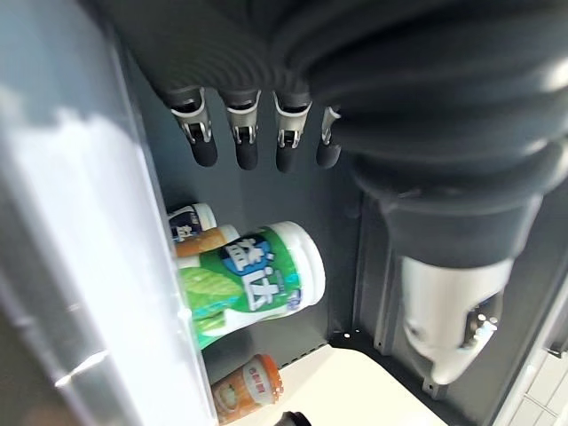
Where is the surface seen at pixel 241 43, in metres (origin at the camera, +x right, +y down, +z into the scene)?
(-0.011, -0.041, 0.062)

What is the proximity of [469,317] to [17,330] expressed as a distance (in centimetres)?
10.4

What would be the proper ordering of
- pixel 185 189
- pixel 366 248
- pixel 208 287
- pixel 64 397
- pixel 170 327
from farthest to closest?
pixel 366 248 → pixel 185 189 → pixel 208 287 → pixel 170 327 → pixel 64 397

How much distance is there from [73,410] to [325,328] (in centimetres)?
53.4

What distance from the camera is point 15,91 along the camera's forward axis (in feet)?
0.17

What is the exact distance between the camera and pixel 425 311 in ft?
0.24

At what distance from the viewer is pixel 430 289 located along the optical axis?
0.224ft

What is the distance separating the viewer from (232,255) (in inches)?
4.97

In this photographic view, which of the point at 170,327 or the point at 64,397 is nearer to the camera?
the point at 64,397

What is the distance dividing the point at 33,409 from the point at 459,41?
0.382ft

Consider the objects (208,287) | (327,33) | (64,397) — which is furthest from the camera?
(208,287)

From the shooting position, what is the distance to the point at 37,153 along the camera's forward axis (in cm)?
5.7

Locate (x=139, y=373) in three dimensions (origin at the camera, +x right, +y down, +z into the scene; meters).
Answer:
(-0.044, 0.042, 0.081)

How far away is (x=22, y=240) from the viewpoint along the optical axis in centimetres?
5.6

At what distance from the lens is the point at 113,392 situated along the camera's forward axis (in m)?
0.07

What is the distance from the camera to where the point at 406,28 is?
42 millimetres

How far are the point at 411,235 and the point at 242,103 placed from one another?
0.370 ft

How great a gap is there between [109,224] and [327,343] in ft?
1.93

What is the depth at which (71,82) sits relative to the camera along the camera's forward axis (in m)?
0.06

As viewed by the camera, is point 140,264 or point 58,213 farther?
point 140,264

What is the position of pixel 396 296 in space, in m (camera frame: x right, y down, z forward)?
(0.189, 0.122, 0.496)

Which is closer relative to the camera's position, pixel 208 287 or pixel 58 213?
pixel 58 213

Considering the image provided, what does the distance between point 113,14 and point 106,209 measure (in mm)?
45
